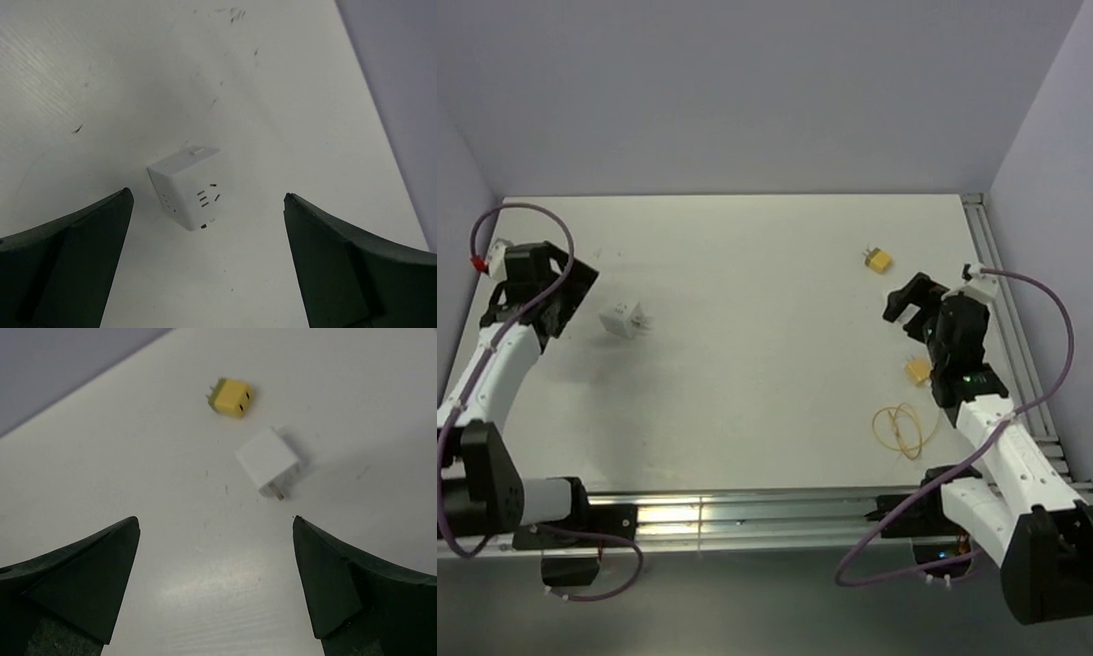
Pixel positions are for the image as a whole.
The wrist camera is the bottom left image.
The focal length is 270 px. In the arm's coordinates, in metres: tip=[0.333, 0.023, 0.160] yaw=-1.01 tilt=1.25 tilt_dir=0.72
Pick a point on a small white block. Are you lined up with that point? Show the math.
Small white block: at (267, 459)
Where the gripper would land, going straight down: (283, 552)
Gap right in the image ≈ -0.003 m
Gap up in the image ≈ 0.094 m
Image right, in the arm's axes = (cos(yaw), sin(yaw)) = (cos(-1.01), sin(-1.01)) = (0.532, -0.847)
Image up, in the arm's axes = (-sin(yaw), cos(yaw)) = (0.847, 0.532)
Move = gap right × image right + gap up × image up = -0.003 × (0.532, -0.847) + 0.094 × (0.847, 0.532) = (0.078, 0.053) m
Target = tip + move = (0.333, 0.023) + (0.078, 0.053) = (0.411, 0.076) m
Distance to move = √(0.078² + 0.053²) = 0.094 m
Lined up (within 0.02 m)? 0.094 ≥ 0.02, so no
